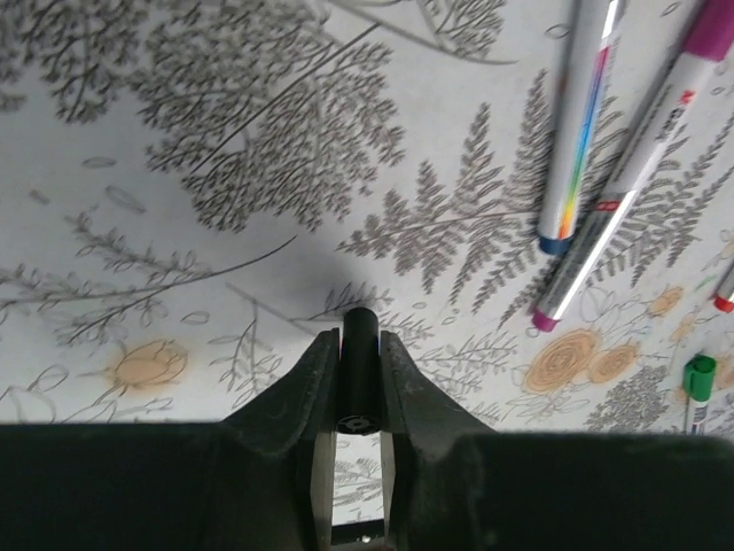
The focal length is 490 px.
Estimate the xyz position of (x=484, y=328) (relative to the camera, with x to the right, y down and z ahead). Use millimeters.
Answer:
(45, 20, 187)

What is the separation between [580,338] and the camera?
0.718 feet

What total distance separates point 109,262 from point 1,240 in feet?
0.070

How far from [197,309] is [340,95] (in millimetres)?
67

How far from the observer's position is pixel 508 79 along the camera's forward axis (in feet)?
0.417

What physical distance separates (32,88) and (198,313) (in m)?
0.065

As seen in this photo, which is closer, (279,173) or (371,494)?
(279,173)

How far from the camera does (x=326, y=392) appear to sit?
0.096 meters

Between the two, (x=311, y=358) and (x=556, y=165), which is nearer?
(x=311, y=358)

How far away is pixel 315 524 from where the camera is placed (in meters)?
0.078

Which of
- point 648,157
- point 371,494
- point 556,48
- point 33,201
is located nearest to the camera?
point 33,201

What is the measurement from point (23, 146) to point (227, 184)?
0.131ft

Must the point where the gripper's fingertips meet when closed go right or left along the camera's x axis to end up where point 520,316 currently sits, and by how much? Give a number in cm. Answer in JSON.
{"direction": "right", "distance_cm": 6.2}

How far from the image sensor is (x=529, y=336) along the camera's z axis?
0.662ft

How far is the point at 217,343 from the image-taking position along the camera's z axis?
0.142 m

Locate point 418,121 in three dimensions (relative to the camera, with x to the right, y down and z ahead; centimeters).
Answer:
(1.3, -3.9, 12.4)

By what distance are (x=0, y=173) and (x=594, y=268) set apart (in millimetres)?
187

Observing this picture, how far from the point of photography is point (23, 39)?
0.281 feet

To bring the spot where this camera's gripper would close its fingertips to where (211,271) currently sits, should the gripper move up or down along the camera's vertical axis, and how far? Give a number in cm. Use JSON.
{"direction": "up", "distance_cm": 2.1}

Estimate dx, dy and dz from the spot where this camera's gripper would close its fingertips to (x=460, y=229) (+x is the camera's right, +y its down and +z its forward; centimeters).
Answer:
(3.1, -3.5, 0.3)

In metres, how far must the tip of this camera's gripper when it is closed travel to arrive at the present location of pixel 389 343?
0.024

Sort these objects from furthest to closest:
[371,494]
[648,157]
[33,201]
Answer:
[371,494] > [648,157] > [33,201]

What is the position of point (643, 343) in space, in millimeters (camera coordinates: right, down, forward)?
(139, 34, 246)

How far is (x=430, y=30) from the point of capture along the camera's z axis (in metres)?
0.112

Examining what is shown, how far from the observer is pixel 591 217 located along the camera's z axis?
165 millimetres

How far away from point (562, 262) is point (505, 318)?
30mm
